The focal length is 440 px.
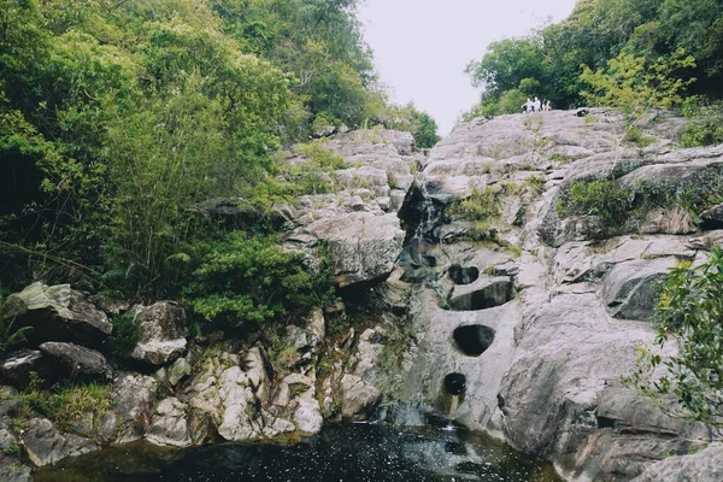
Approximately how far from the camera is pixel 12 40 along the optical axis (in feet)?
37.8

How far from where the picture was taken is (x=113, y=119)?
12.5m

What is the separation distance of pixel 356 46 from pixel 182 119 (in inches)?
1041

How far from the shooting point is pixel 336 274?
16.0 m

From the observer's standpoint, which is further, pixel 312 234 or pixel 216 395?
pixel 312 234

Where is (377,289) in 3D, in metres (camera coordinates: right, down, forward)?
(0.67, 2.00, 18.17)

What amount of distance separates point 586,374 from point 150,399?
10462 millimetres

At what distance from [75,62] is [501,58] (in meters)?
38.5

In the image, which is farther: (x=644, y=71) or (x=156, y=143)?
(x=644, y=71)

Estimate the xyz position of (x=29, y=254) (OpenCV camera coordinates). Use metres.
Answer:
(-9.46, 0.39, 12.65)

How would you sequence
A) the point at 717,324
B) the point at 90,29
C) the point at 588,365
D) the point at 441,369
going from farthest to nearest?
the point at 90,29 > the point at 441,369 > the point at 588,365 > the point at 717,324

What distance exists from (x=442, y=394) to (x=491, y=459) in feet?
11.9

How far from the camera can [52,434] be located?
963 centimetres

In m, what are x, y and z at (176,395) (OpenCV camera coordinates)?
(-4.95, 4.14, 11.87)

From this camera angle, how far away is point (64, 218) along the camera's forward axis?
44.2 feet

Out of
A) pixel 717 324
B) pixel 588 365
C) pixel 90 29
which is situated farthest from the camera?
pixel 90 29

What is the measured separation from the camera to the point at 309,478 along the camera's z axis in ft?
30.5

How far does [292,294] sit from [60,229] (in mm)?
6995

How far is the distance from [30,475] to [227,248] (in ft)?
24.0

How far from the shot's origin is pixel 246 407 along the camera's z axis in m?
11.8

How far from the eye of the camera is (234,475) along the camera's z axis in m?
9.32

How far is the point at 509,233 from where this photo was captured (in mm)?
19844

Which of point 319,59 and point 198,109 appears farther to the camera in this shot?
point 319,59
